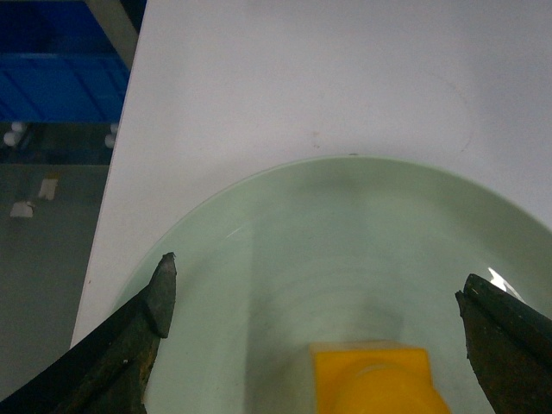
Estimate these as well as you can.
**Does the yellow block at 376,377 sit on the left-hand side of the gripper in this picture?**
no

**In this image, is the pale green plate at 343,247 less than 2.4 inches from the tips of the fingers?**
yes

